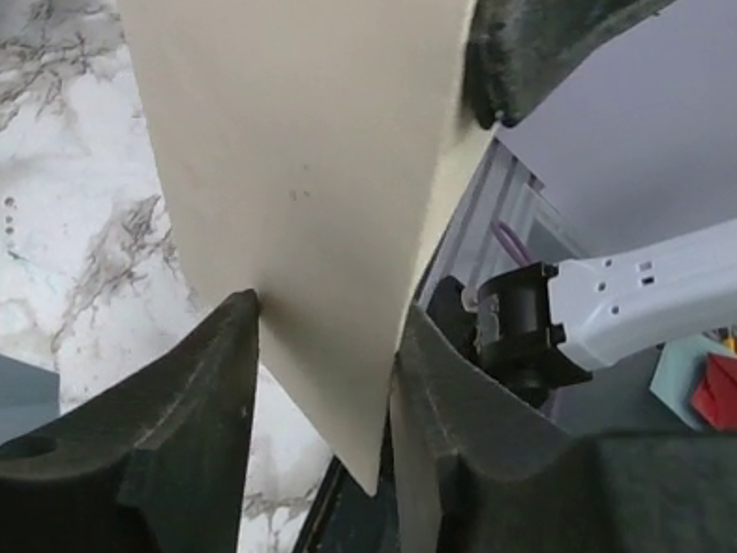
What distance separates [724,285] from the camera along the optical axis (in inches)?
16.81

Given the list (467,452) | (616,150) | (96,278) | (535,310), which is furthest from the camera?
(616,150)

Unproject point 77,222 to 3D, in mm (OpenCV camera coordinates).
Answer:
(-190, -36, 474)

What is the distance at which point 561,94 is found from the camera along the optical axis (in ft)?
2.44

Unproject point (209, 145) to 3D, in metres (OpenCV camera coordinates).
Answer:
(-0.031, -0.025, 0.139)

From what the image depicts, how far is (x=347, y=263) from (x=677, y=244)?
15.32 inches

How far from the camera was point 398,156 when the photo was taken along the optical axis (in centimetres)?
9.7

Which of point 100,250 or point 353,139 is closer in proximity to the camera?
point 353,139

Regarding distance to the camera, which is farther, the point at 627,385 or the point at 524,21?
the point at 627,385

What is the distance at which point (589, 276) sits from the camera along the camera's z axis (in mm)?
488

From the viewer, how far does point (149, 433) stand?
8.0 centimetres

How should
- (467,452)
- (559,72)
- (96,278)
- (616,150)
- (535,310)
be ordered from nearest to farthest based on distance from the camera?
(467,452), (559,72), (96,278), (535,310), (616,150)

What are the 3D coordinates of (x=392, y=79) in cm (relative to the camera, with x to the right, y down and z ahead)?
(0.3, -2.5, 9.0)

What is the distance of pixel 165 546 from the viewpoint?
8.3 centimetres

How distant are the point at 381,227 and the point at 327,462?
440mm

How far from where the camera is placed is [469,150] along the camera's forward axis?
0.317 feet

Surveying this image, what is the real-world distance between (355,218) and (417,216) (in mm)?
16

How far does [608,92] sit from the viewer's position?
725mm

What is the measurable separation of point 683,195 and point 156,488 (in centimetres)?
79.6

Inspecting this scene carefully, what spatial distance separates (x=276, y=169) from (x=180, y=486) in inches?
2.18

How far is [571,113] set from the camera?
0.75 metres

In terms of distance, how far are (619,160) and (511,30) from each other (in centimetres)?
74.1

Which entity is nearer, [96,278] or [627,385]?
[96,278]
